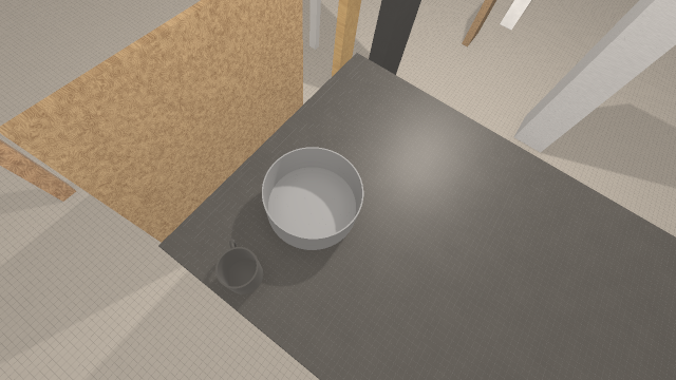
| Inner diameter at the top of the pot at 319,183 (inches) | 9.8 inches |
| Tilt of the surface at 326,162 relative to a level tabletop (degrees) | 89° |
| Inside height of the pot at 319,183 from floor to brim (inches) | 4.0 inches |
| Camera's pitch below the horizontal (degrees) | 64° |
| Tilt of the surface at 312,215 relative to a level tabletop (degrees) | 0° |
